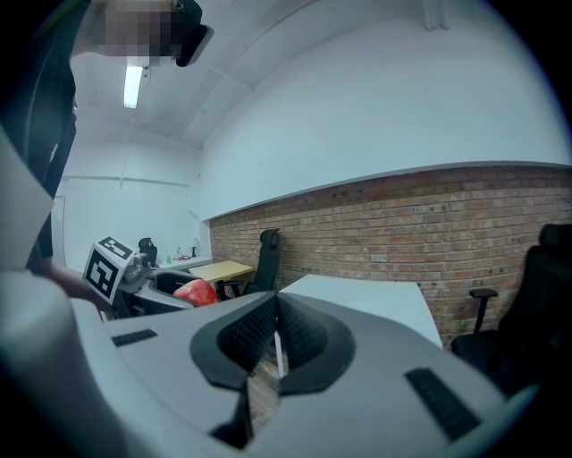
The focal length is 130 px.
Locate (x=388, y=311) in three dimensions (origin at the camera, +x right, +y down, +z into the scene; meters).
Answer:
(0.426, 0.352, 0.433)

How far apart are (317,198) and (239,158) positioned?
3.558 feet

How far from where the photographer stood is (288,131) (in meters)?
1.020

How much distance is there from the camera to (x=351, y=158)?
0.739 meters

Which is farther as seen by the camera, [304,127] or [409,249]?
[304,127]

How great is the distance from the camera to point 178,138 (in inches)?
78.32

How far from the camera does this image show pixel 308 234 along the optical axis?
108.4 centimetres

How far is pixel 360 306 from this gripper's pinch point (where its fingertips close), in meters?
0.628

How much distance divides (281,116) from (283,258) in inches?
52.75

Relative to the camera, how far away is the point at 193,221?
7.191ft

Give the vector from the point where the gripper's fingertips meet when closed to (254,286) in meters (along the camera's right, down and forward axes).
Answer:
(-0.282, 0.472, 1.024)

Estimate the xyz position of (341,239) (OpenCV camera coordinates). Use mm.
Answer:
(393, 82, 922)

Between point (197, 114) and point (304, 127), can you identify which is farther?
point (197, 114)

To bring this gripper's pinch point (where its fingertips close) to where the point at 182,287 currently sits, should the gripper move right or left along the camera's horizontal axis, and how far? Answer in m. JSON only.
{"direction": "left", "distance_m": 0.157}

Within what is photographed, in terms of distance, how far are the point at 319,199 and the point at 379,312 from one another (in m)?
0.831

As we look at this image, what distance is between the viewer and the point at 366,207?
32.21 inches

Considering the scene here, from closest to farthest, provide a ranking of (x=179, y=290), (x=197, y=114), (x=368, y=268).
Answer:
(x=179, y=290) < (x=368, y=268) < (x=197, y=114)

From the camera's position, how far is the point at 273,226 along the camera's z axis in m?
1.314

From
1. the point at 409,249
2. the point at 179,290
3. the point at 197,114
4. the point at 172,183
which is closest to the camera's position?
the point at 179,290

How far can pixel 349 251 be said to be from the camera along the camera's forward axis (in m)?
0.885

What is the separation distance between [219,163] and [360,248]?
2077 millimetres

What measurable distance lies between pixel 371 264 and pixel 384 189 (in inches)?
19.69

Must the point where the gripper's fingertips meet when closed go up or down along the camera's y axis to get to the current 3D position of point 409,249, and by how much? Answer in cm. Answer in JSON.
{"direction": "down", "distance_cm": 7.7}

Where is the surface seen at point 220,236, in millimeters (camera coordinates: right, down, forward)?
(-1054, 139, 2014)

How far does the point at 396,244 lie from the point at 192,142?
11.793ft

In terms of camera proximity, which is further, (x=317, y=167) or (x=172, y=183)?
(x=172, y=183)

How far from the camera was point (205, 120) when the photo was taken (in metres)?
1.797
